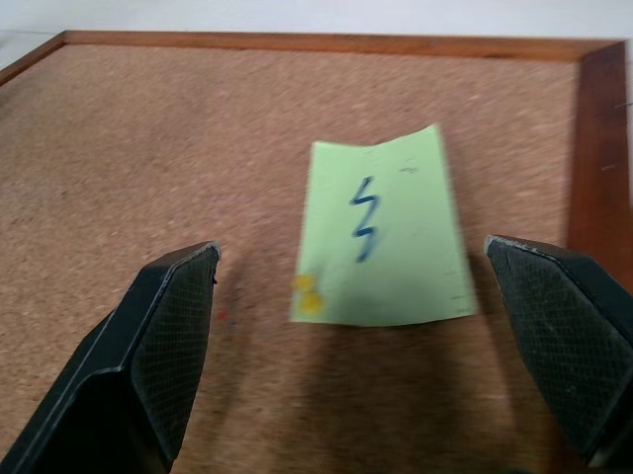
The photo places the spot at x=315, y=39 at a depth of 21 cm.
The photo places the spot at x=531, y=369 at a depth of 8 cm.
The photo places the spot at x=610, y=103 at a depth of 15 cm.
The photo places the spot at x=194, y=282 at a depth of 9 cm.
